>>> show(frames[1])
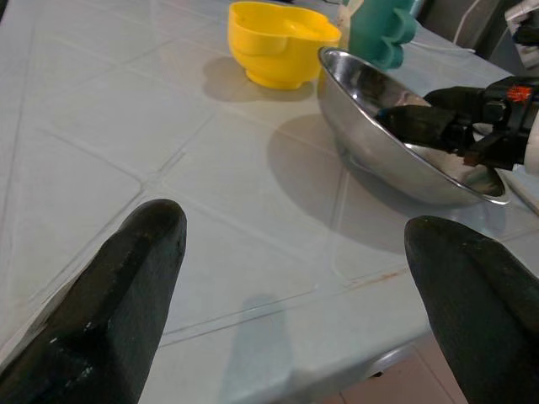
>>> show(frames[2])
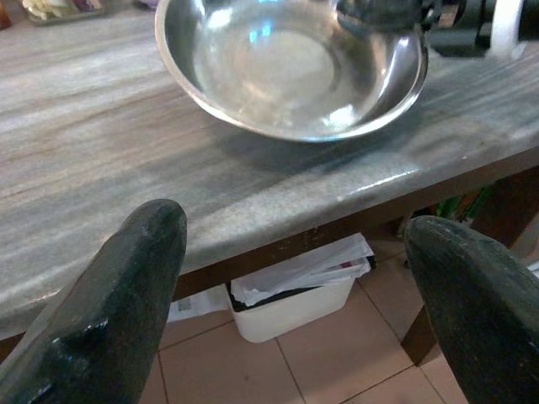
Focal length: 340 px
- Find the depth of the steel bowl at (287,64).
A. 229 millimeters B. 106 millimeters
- A. 229 millimeters
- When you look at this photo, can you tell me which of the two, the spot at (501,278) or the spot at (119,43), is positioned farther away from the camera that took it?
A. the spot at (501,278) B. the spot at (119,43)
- B. the spot at (119,43)
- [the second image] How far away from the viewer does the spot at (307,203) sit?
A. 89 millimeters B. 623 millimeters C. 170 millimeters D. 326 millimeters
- C. 170 millimeters
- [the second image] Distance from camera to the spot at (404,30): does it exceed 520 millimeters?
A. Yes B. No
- B. No
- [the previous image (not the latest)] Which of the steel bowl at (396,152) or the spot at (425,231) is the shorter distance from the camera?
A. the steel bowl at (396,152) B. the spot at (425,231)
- B. the spot at (425,231)
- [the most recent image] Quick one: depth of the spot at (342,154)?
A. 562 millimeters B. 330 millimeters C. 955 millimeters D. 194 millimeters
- D. 194 millimeters
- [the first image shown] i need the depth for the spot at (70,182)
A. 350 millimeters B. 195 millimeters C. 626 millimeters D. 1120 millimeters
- B. 195 millimeters
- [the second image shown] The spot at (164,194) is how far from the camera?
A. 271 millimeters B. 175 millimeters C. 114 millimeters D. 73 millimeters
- B. 175 millimeters
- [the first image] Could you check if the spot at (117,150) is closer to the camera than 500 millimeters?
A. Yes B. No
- A. Yes
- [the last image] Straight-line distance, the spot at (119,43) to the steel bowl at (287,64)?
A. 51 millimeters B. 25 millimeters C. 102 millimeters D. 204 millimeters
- D. 204 millimeters
